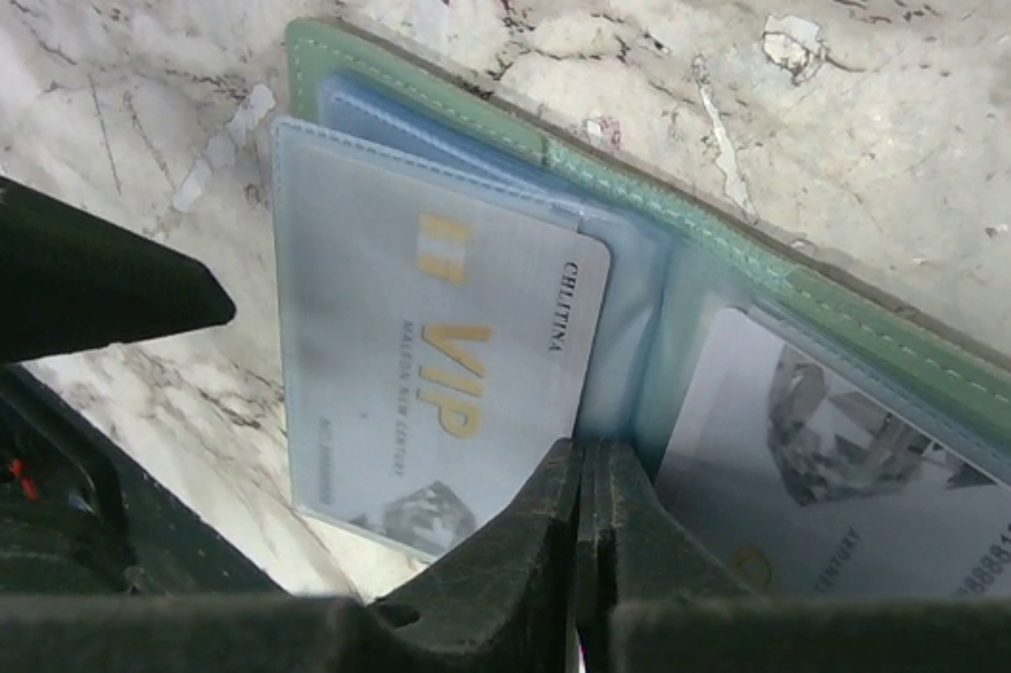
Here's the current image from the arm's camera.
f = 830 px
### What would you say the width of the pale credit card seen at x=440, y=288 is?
2.2 inches

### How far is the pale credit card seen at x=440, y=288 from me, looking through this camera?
5.5 inches

